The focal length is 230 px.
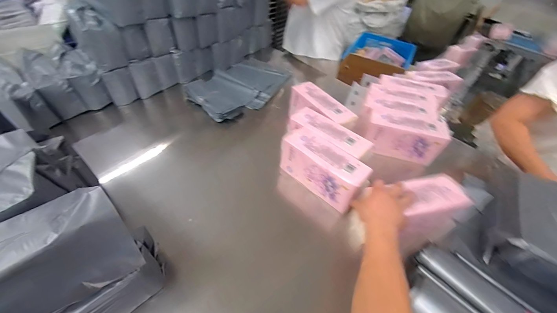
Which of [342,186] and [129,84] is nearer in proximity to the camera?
[342,186]

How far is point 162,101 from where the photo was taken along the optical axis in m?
0.909

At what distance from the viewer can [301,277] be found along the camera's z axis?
71.7 cm

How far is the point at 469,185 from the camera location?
0.728m

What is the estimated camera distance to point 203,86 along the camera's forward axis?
3.131 feet

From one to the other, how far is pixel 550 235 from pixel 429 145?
21.65 inches

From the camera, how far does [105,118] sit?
859 millimetres

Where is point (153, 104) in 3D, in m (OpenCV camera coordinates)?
(-0.478, -0.200, 0.899)

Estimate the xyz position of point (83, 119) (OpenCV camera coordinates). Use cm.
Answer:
(-68.4, -12.9, 82.0)

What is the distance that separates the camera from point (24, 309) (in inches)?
11.61

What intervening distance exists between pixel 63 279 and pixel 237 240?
0.502 m

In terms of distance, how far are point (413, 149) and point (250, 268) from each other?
2.137 feet

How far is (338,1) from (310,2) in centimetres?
12.9

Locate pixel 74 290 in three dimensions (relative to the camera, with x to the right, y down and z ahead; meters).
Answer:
(-0.289, 0.189, 0.331)

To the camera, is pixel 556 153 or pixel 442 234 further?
pixel 556 153

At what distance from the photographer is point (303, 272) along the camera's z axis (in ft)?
2.368

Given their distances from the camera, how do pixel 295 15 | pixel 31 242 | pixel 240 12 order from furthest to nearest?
pixel 295 15, pixel 240 12, pixel 31 242

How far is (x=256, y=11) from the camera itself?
1.158 metres

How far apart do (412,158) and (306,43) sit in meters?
0.747

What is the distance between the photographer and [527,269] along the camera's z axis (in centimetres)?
51.9

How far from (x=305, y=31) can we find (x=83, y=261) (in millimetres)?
1164

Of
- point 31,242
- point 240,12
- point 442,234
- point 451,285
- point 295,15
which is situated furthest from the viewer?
point 295,15

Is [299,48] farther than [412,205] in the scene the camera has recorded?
Yes
